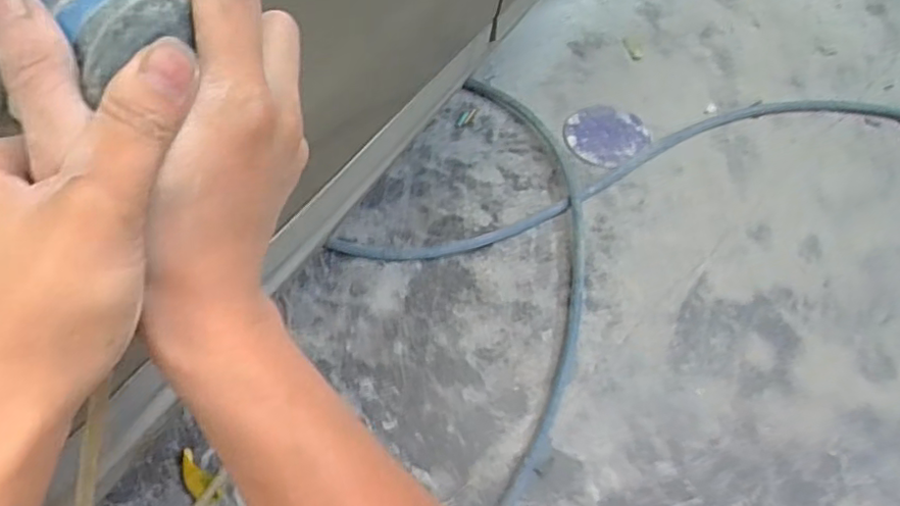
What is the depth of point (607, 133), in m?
1.095
